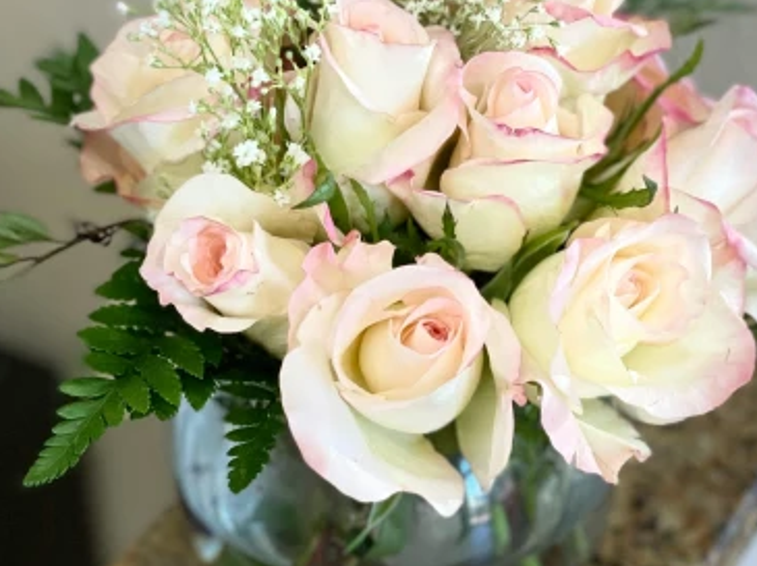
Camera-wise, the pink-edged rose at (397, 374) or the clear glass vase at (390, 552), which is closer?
The pink-edged rose, I think.
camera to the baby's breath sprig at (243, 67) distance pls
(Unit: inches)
It's 28 in away.
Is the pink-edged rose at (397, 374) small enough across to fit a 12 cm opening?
Yes.
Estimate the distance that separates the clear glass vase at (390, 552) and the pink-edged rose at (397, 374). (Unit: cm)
Estimated: 12 cm.
